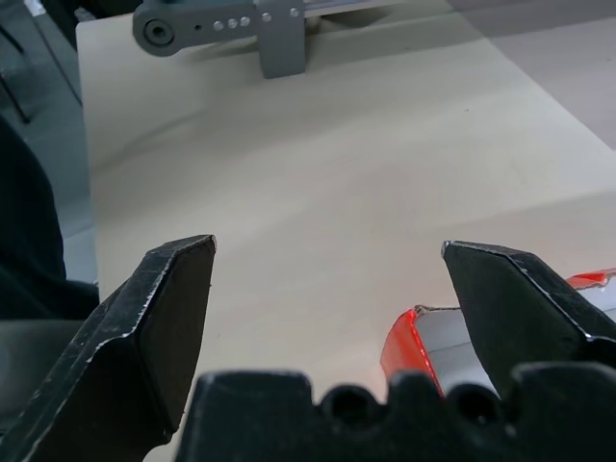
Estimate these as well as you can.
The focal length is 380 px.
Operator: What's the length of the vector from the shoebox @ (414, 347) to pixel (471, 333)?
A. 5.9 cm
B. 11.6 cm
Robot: A
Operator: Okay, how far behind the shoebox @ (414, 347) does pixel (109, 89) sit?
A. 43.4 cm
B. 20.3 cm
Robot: B
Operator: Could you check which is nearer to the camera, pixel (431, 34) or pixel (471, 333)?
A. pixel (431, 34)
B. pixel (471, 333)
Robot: B
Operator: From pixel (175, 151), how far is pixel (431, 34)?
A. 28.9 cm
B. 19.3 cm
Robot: A
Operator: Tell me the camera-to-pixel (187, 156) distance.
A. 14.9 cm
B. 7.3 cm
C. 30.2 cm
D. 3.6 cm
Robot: C
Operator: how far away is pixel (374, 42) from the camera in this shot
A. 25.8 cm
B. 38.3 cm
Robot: B
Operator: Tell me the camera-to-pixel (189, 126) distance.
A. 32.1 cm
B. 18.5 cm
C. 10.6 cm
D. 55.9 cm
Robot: A
